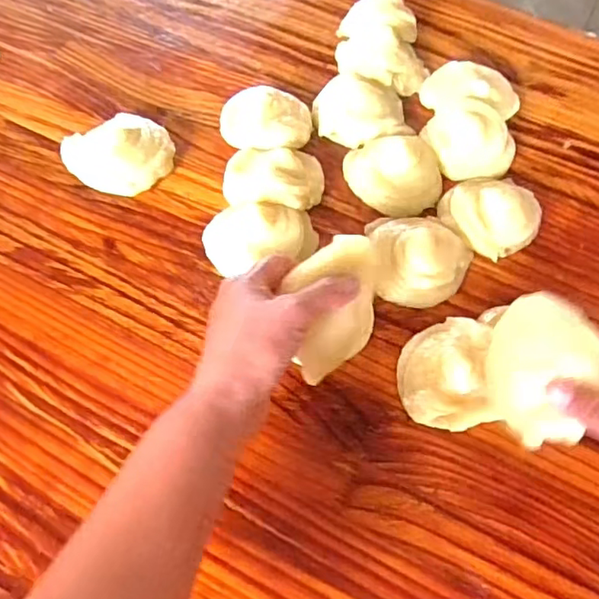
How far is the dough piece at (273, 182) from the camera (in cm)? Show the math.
Edge pixels: (223, 174), (324, 181)
True span ≈ 8.5 cm
Span in the image = √((324 - 223)² + (181 - 174)²) = 101 px
Focal length ≈ 580 px
Distance = focal length · true span / span in the image = 580 · 8.5 / 101 = 48.8 cm
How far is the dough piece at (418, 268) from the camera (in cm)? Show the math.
Edge pixels: (375, 258), (472, 258)
True span ≈ 7.8 cm
Span in the image = 472 - 375 = 97 px
Distance = focal length · true span / span in the image = 580 · 7.8 / 97 = 46.6 cm
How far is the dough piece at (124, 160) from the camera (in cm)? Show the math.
Edge pixels: (59, 153), (175, 153)
True span ≈ 10.1 cm
Span in the image = 175 - 59 = 116 px
Distance = focal length · true span / span in the image = 580 · 10.1 / 116 = 50.5 cm
